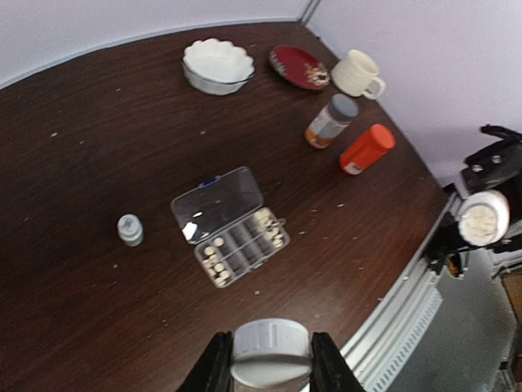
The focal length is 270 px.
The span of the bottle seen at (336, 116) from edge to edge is 5 centimetres.
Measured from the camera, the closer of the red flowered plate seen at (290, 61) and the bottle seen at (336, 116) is the bottle.
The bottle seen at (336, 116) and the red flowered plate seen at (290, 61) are 26 centimetres apart.
